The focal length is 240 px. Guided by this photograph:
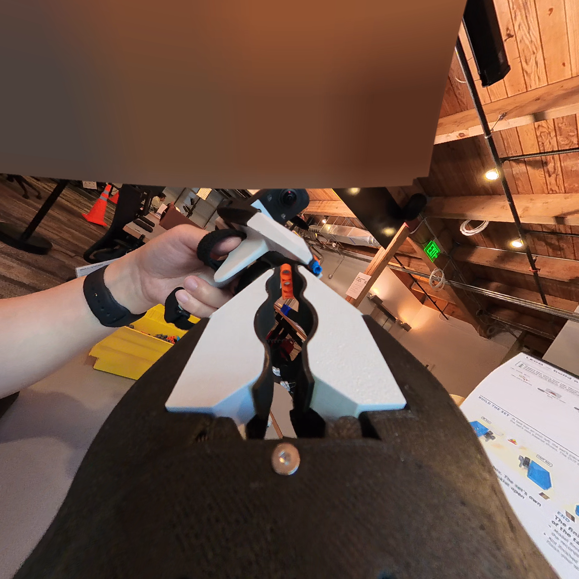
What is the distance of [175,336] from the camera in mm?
678

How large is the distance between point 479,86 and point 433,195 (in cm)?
172.5

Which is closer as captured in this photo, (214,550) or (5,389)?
(214,550)

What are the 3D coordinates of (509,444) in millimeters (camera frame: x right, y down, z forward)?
(340, 240, 376)

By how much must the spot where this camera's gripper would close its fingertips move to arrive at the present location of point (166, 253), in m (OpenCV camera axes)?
(-0.111, -0.020, 0.068)

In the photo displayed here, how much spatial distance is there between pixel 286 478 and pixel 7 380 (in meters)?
0.35

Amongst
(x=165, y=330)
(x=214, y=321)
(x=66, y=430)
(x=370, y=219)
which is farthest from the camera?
(x=370, y=219)

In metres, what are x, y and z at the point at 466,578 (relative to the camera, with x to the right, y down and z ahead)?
(0.027, 0.044, 0.037)

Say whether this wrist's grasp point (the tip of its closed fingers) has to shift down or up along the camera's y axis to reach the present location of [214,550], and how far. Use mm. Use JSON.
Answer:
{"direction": "down", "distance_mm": 55}

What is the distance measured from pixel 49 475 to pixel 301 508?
39.1cm

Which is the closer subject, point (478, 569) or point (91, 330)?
point (478, 569)

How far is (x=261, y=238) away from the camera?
0.17m

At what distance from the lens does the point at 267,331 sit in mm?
108

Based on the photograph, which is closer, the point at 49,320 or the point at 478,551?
the point at 478,551

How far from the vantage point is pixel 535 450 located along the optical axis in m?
0.36

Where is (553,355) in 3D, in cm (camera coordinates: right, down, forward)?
(366.7, 91.1, 337.4)

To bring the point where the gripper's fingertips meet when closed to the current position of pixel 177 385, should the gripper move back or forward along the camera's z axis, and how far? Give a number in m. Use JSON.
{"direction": "back", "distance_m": 0.084}

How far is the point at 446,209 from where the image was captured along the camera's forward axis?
136.78 inches

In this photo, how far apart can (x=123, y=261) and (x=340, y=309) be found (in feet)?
0.80

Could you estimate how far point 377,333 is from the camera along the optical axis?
8.7 cm

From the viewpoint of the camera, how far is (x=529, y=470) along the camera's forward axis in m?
0.35

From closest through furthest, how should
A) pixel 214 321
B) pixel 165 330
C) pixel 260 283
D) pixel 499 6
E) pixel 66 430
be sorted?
pixel 214 321 → pixel 260 283 → pixel 66 430 → pixel 165 330 → pixel 499 6

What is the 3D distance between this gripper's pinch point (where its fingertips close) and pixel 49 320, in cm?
26.3

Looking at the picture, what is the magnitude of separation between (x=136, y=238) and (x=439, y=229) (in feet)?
14.57

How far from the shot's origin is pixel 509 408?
410mm

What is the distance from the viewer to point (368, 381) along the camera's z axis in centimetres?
7.0

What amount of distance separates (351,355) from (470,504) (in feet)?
0.13
